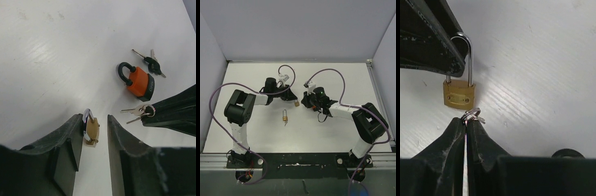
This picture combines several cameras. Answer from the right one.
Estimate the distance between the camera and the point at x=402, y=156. 209 millimetres
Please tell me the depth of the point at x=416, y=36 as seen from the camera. 135 millimetres
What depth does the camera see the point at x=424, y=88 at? 217 millimetres
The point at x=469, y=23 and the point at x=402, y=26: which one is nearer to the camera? the point at x=402, y=26
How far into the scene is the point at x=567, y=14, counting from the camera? 215 millimetres
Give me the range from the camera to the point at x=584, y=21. 212 millimetres
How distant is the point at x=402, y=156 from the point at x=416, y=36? 133 millimetres
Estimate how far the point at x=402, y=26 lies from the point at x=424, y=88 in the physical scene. 96 millimetres
